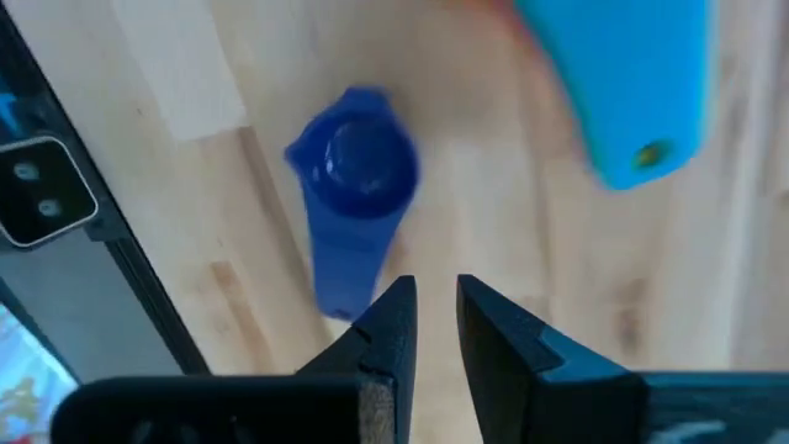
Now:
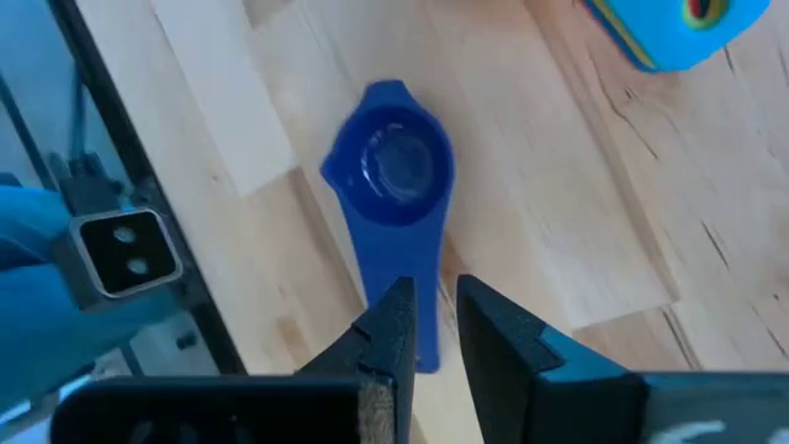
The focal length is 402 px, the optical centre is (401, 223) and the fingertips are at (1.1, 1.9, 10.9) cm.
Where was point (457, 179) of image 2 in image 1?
[419, 191]
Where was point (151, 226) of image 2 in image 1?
[59, 160]
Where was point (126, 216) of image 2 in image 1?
[25, 147]
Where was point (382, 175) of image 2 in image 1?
[344, 166]
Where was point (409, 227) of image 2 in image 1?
[368, 221]
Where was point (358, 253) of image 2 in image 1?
[313, 234]
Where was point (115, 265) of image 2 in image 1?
[22, 210]
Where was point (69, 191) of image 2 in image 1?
out of view
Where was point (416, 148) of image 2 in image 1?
[381, 149]
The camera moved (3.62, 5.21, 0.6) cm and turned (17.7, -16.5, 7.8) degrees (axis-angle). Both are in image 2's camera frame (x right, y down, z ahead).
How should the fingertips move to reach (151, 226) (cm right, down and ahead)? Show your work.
Same point in image 1: (59, 160)
Lens distortion: small
With the camera's turn undone = (59, 160) rotated by (-17.7, 16.5, -7.8) degrees = (223, 319)
Parallax in y = 319 - 226 = 93 px
Pixels from centre = 319 - 223 = 96 px
Depth = (focal length × move down - pixels from centre × move ahead) / parallax = (402 × 5.21 - 96 × 0.6) / 93 = (2094.42 - 57.6) / 93 = 2036.82 / 93 = 21.9 cm
Right of the camera = (x - centre x) × depth / focal length = (151 - 401) × 21.9 / 402 = -13.6 cm
Down from the camera = (y - centre y) × depth / focal length = (226 - 223) × 21.9 / 402 = 0.2 cm
From the fingertips = (right, down, depth) - fingertips = (-13.6, 0.2, 21.9) - (1.1, 1.9, 10.9) = (-14.7, -1.7, 11.0) cm
Would closing now pinch that exact spot? no
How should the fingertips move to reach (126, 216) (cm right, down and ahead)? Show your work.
Same point in image 1: (25, 147)
Lens distortion: small
With the camera's turn undone = (25, 147) rotated by (-17.7, 16.5, -7.8) degrees = (200, 311)
Parallax in y = 311 - 216 = 95 px
Pixels from centre = 311 - 223 = 88 px
Depth = (focal length × move down - pixels from centre × move ahead) / parallax = (402 × 5.21 - 88 × 0.6) / 95 = (2094.42 - 52.8) / 95 = 2041.62 / 95 = 21.5 cm
Right of the camera ≈ -14.9 cm
Down from the camera ≈ -0.4 cm
From the fingertips = (right, down, depth) - fingertips = (-14.9, -0.4, 21.5) - (1.1, 1.9, 10.9) = (-16.0, -2.3, 10.6) cm
Would closing now pinch that exact spot? no
